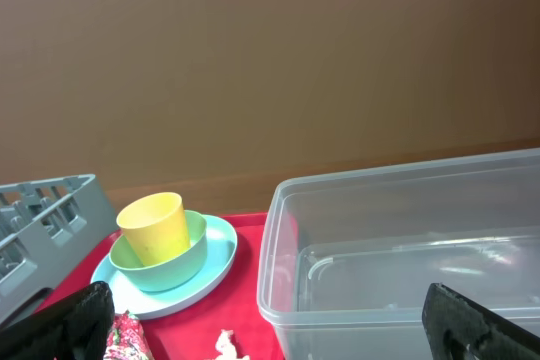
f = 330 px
> The yellow cup at (152, 221) — how wide is it in reality, in cm? Just the number.
6.3
> How far away from the viewer does the yellow cup at (152, 221) sit, in cm? Just the number.
36.4
> Please tell me the depth of the red tray at (183, 333) as seen from the camera. I need it in cm. Just the number.
31.7
> If you stretched a string from the red tray at (183, 333) straight to the yellow cup at (152, 221), how long would it be, in cm? Just the number.
12.3
